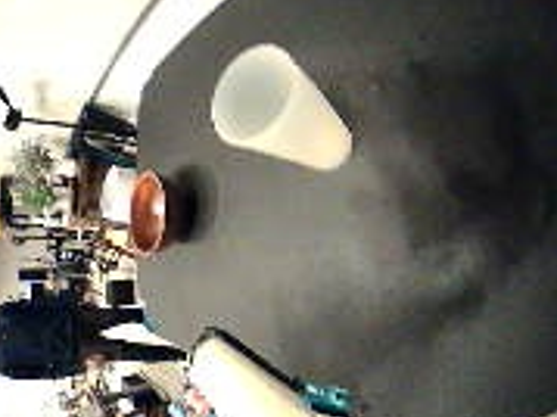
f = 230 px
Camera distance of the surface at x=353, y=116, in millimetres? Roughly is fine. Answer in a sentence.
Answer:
The surface at x=353, y=116 lies at roughly 315 mm from the camera.
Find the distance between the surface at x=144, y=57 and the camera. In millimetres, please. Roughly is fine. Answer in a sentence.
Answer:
The surface at x=144, y=57 appears at a camera distance of 656 mm.
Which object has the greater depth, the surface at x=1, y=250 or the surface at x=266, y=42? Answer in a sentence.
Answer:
Comparing how far the surface at x=1, y=250 and the surface at x=266, y=42 are from the camera, the farther is the surface at x=1, y=250.
